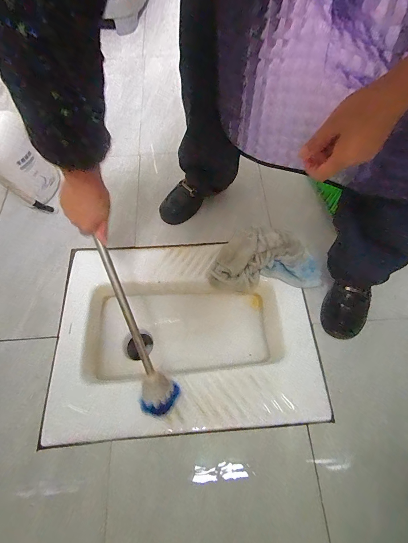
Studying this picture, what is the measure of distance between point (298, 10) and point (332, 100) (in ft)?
0.395

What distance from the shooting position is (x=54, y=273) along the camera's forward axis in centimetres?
73.3

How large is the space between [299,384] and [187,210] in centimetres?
52.0

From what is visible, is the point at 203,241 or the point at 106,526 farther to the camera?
the point at 203,241

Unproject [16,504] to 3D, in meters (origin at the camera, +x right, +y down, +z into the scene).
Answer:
(-0.327, 0.405, 0.490)

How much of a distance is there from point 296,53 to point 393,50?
0.453 ft

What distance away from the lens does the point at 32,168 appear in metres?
0.730

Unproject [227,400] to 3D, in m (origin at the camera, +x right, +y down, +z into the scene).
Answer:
(0.049, 0.271, 0.593)

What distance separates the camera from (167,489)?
1.768 ft

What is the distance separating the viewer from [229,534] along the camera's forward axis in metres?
0.499

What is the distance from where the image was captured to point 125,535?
0.494m

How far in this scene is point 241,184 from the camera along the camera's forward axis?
2.639 ft

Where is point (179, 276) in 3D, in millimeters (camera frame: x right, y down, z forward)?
(-64, 13, 720)

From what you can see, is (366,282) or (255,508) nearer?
(255,508)

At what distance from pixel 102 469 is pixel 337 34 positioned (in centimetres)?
77.8

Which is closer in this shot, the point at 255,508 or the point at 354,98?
the point at 354,98

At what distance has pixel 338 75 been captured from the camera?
38.1 cm

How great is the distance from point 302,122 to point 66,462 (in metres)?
0.738

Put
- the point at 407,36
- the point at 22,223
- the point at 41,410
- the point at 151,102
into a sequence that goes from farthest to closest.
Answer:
the point at 151,102 > the point at 22,223 > the point at 41,410 > the point at 407,36

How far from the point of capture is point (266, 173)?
0.804 meters

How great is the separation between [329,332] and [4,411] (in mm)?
710

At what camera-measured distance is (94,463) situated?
1.751ft

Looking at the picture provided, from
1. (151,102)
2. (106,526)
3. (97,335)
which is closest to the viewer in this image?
(106,526)
